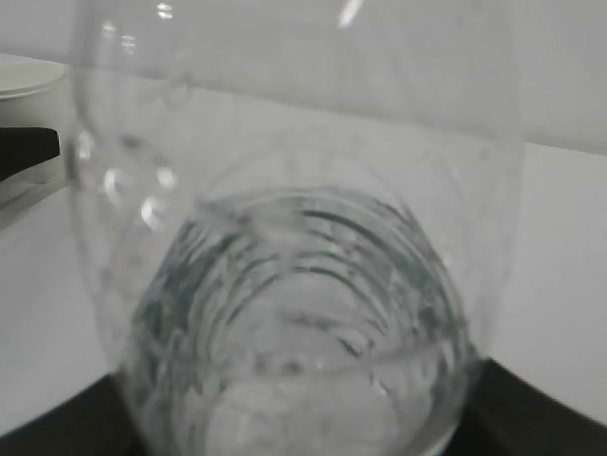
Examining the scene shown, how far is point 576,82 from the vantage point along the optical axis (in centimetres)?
37.5

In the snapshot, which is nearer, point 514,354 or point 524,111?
point 514,354

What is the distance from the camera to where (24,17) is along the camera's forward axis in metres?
0.676

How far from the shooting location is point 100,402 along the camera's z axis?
7.1 centimetres

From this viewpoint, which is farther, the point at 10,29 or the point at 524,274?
the point at 10,29

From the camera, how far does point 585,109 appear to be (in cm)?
38.5

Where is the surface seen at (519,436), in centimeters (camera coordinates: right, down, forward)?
(2.8, 3.0, 6.2)

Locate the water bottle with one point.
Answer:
(304, 285)

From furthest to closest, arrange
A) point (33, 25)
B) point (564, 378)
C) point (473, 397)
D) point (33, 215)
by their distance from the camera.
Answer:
point (33, 25) > point (33, 215) > point (564, 378) > point (473, 397)

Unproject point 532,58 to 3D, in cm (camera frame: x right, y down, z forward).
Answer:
(18.3, -12.3, 37.9)

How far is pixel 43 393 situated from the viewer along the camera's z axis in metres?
0.233

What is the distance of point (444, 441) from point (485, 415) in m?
0.018

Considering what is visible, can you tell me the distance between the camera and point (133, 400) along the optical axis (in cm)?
7.2

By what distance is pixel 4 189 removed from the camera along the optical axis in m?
0.391

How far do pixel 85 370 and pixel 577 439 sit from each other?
0.242m

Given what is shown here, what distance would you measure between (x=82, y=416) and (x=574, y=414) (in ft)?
0.234

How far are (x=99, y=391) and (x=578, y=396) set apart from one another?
225mm

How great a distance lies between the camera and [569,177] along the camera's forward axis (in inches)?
14.86
